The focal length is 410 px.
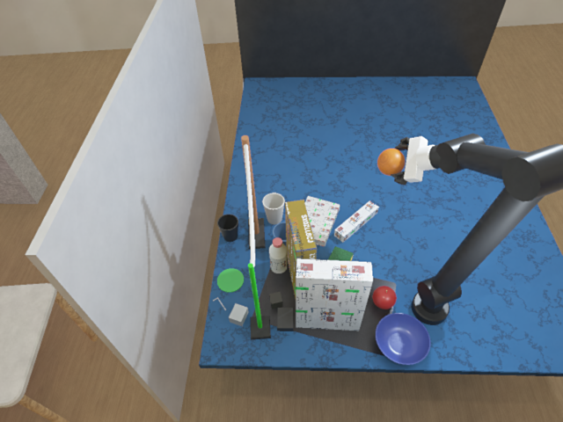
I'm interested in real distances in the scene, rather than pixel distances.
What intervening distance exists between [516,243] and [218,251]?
40.86 inches

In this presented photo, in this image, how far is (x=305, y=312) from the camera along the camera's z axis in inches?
46.08

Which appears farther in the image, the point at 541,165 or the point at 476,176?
the point at 476,176

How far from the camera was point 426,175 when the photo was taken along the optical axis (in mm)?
1652

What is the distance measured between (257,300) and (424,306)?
0.512 metres

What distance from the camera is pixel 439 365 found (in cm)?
116.7

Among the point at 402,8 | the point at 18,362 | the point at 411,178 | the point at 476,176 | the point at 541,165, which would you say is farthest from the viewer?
the point at 402,8

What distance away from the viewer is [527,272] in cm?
135.2

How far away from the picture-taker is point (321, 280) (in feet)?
3.373

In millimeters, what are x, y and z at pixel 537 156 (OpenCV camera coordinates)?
(440, -95, 708)

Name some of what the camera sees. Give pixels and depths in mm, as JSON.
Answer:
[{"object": "box", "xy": [355, 221], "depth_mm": 1463}, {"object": "cup", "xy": [274, 203], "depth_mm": 1508}, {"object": "coaster", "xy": [230, 280], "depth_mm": 1358}, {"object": "block", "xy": [238, 315], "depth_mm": 1249}]

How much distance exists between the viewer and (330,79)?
211.1 centimetres

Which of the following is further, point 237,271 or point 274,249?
point 237,271

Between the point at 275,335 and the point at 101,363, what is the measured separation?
102.7cm

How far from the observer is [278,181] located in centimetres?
165.2

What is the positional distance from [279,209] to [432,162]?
55.4cm

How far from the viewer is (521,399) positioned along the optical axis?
168.6 cm

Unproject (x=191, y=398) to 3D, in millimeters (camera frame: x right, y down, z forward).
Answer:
(-378, 786, 1723)
